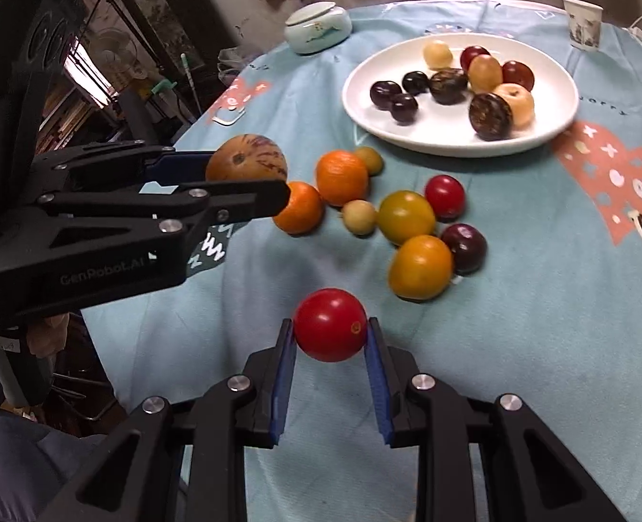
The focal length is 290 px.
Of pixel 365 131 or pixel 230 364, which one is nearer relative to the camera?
pixel 230 364

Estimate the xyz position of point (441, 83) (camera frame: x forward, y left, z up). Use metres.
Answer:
(0.233, -0.117, 0.174)

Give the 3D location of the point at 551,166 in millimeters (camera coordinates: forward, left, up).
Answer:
(176, -187, 76)

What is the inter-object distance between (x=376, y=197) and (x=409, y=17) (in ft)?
1.59

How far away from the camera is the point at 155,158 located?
131 millimetres

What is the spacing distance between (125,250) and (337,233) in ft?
0.60

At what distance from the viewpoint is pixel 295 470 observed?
0.494 ft

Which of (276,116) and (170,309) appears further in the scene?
(276,116)

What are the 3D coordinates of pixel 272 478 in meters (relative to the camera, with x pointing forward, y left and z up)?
(0.153, 0.033, -0.143)

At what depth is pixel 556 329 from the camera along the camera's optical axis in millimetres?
132

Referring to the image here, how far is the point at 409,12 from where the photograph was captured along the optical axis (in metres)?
0.43

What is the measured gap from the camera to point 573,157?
16.8 cm

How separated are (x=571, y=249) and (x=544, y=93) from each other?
0.18 m

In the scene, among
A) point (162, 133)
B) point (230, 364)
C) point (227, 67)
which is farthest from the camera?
point (162, 133)

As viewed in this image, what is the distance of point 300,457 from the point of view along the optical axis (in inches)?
6.10

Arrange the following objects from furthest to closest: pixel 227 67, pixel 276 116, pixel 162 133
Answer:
pixel 162 133, pixel 227 67, pixel 276 116

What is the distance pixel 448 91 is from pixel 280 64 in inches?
15.54

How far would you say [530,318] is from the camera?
0.14 m

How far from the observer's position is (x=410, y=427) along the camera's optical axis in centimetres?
6.2

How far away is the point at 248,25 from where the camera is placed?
3.861ft

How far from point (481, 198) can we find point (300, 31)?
474mm

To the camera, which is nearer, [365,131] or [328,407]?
[328,407]

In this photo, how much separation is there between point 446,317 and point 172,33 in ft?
6.21
